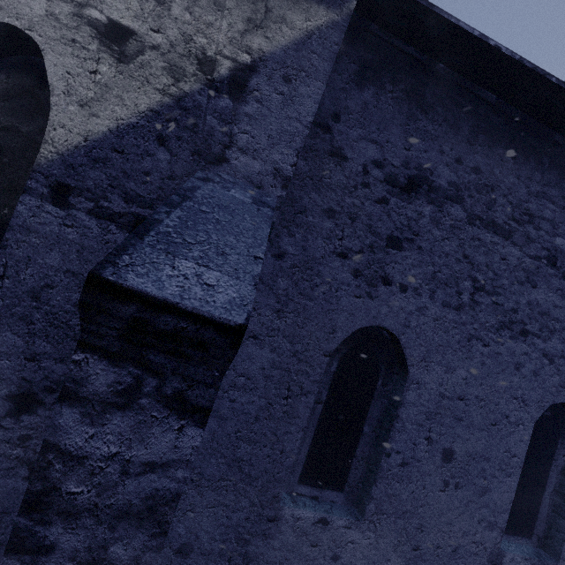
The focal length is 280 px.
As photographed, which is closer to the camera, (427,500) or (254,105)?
(254,105)

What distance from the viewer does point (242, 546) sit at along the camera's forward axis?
2.87m

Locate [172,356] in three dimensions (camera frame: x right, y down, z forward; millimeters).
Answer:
(-491, 329, 1263)

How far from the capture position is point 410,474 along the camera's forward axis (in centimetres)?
324

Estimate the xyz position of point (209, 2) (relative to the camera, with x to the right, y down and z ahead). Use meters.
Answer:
(-0.64, -2.45, 2.47)

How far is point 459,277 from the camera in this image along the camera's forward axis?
3.37 m

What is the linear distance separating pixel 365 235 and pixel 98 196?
2.56 metres

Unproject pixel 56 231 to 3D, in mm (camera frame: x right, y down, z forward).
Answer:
(-1779, -400, 2229)

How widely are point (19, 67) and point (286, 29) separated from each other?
2.39 meters

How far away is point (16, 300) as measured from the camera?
2172mm

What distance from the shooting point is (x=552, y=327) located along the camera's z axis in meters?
3.63

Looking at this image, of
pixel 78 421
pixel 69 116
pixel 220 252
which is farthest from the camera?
pixel 69 116

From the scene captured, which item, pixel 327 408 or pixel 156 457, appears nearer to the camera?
pixel 156 457

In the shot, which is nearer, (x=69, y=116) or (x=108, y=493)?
(x=108, y=493)

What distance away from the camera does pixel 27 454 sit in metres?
2.18

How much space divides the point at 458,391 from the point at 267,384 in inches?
90.7

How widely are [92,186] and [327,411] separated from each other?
10.5 feet

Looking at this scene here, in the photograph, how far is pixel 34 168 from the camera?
7.23 feet

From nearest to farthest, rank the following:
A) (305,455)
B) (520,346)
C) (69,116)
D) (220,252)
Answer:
(220,252) → (69,116) → (305,455) → (520,346)

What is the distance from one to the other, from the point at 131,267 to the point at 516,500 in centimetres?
544

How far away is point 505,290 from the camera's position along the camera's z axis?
3492mm

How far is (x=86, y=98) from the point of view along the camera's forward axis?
228 cm

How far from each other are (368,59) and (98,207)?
3.20 m
